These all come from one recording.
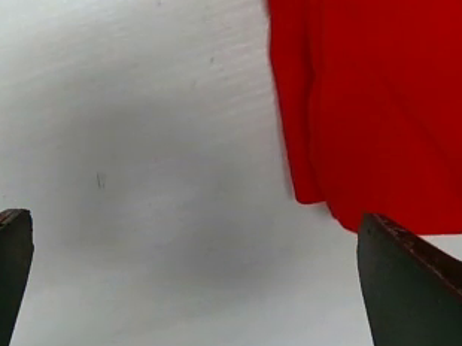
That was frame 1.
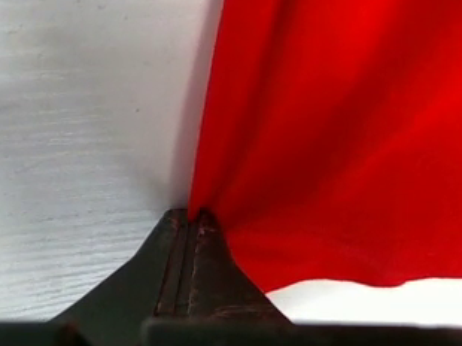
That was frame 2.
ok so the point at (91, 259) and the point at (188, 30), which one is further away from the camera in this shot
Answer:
The point at (91, 259).
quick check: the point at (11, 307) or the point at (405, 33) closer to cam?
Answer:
The point at (405, 33).
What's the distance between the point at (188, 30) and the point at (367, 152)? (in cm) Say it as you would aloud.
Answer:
Five centimetres.
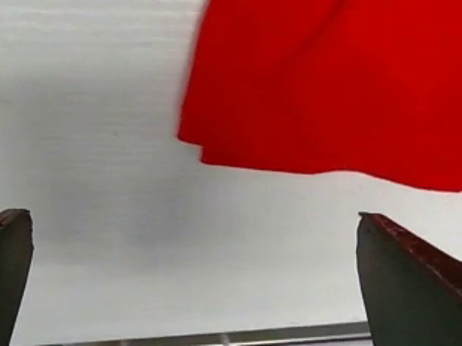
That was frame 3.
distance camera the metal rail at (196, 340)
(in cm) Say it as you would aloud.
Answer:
Thirty-one centimetres.
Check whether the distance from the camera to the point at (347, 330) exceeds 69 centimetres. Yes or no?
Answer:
No.
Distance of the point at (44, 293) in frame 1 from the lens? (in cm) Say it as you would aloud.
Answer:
Twenty-seven centimetres.
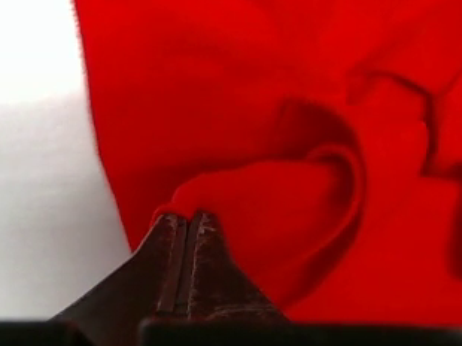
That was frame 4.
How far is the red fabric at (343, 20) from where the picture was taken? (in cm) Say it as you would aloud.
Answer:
Twenty-three centimetres.
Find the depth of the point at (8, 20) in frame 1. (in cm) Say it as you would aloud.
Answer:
Twenty-two centimetres.
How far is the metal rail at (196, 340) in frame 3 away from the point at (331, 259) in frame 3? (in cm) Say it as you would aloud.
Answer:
Eight centimetres.
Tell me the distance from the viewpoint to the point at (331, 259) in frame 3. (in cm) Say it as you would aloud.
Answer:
Thirty centimetres.
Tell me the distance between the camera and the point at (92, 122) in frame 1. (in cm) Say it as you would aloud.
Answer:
Twenty-four centimetres.
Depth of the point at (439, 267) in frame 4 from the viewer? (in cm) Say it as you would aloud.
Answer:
Twenty-six centimetres.
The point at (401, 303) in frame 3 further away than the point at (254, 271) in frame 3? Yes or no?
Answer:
No.
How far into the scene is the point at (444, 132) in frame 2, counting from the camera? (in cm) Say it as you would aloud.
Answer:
Fourteen centimetres.
